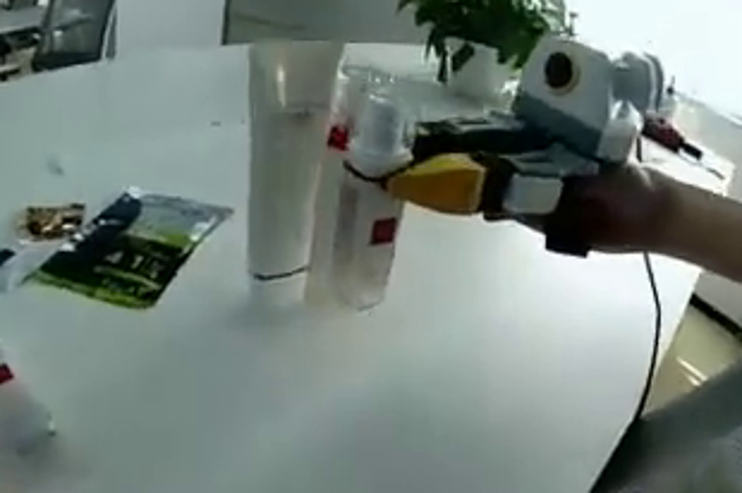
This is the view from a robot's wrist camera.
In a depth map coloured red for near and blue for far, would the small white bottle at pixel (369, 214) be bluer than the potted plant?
no
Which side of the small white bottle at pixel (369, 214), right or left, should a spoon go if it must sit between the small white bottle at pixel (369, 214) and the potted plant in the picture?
right
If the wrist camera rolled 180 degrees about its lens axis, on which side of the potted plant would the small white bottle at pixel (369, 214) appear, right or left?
right
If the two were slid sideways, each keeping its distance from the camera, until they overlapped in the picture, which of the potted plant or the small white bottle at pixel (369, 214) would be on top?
the small white bottle
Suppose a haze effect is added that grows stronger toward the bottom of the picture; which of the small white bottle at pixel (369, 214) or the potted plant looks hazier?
the small white bottle
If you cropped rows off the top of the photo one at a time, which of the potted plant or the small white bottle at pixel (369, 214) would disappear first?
the potted plant
